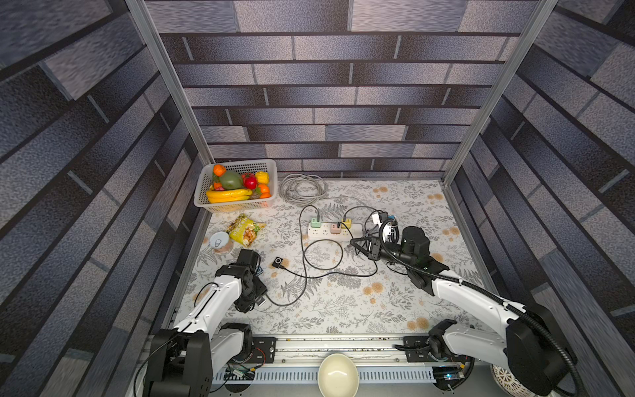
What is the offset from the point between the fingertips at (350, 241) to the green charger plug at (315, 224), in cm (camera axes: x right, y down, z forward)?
-12.0, -3.5, 21.8
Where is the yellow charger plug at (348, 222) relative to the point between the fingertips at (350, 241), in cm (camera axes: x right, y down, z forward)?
1.7, -4.2, 21.2
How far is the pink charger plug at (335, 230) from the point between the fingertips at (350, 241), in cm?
21.8
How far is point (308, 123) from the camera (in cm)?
104.3
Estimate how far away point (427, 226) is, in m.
1.056
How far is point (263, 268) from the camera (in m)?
0.932
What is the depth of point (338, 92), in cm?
93.9
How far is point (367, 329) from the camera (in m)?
0.797
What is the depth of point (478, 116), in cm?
98.9
